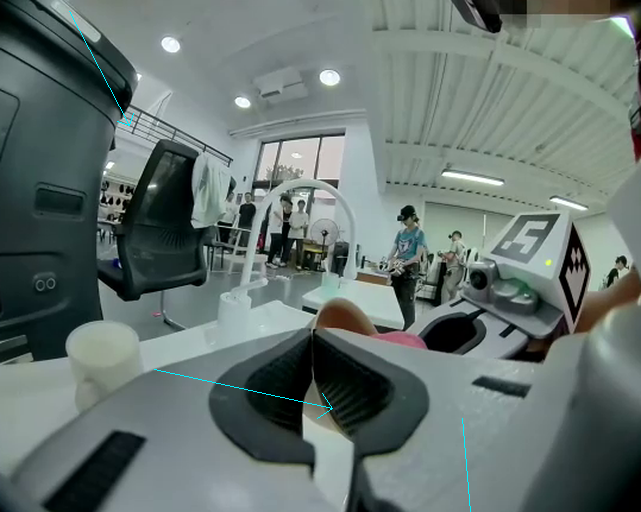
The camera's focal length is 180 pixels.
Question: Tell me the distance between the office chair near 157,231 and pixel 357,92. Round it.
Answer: Straight line: 5.3m.

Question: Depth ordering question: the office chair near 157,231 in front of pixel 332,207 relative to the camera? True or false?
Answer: true

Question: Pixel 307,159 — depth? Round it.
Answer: Estimated at 5.0m.

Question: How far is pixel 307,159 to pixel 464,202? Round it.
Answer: Around 4.5m.

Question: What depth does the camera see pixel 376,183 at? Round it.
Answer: Its depth is about 4.3m.

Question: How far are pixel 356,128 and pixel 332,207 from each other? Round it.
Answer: The distance is about 2.4m.

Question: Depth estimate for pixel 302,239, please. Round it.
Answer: 3.9m, roughly.

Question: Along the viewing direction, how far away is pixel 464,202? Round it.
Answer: Close to 3.8m.

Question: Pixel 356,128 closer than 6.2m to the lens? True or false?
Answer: true

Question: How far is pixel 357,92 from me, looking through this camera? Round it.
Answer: Maybe 3.5m.

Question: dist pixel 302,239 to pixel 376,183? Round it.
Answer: Somewhere around 2.4m.

